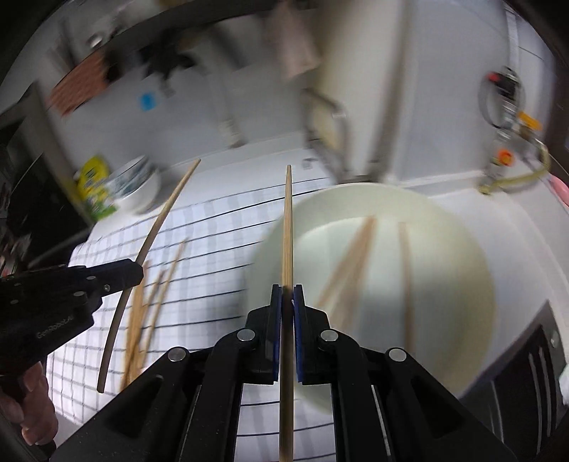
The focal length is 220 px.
Distance of the spot at (254, 137) from the lens?
a) 87.5 cm b) 49.7 cm
Answer: b)
Depth reading at the spot at (439, 343)?
a) 103.1 cm b) 58.4 cm c) 18.7 cm d) 33.1 cm
Answer: c)
From where the camera is, is the spot at (115, 267) the more distant one compared to the spot at (367, 121)?
a) No b) Yes
Answer: a)
does the camera sit more than 20 cm from the spot at (237, 209)
a) No b) Yes
Answer: b)
